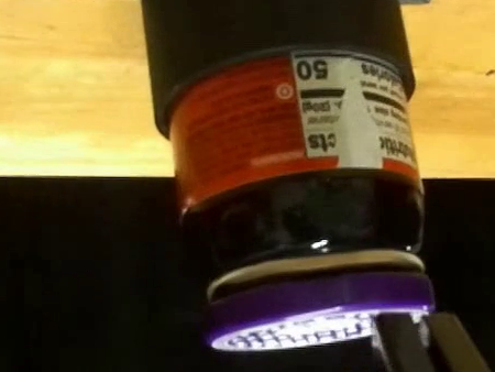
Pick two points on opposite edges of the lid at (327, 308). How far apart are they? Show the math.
Real size ≈ 5.6 cm
Endpoints: (208, 325), (433, 294)
Apparent size = sqrt((433 - 208)^2 + (325 - 294)^2) = 227 px
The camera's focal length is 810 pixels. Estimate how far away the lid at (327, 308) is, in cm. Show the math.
Depth = focal length * real size / apparent size = 810 * 5.6 / 227 = 20.0 cm
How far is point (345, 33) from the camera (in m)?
0.209
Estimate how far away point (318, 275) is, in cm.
19.2
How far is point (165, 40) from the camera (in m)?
0.220
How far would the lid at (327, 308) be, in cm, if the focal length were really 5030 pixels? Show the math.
Depth = focal length * real size / apparent size = 5030 * 5.6 / 227 = 124.1 cm
